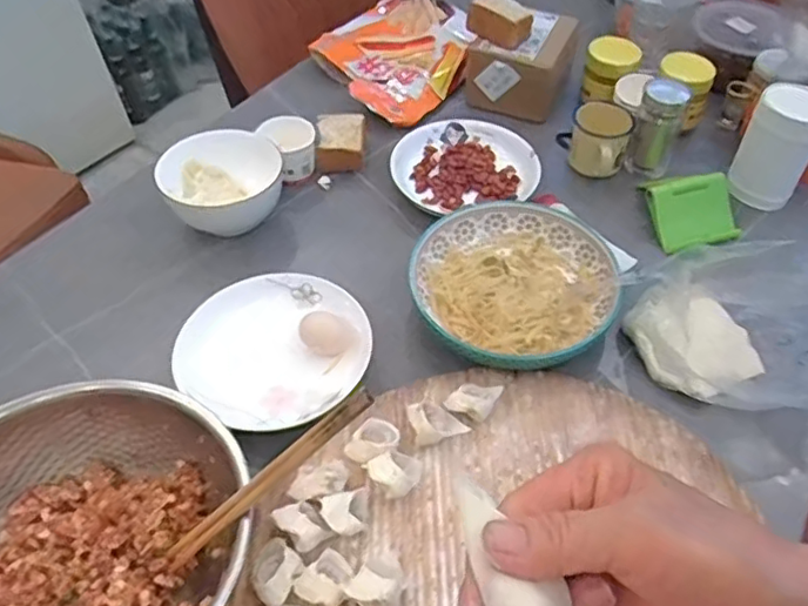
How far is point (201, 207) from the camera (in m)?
0.734
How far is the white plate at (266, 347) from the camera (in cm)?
64.7
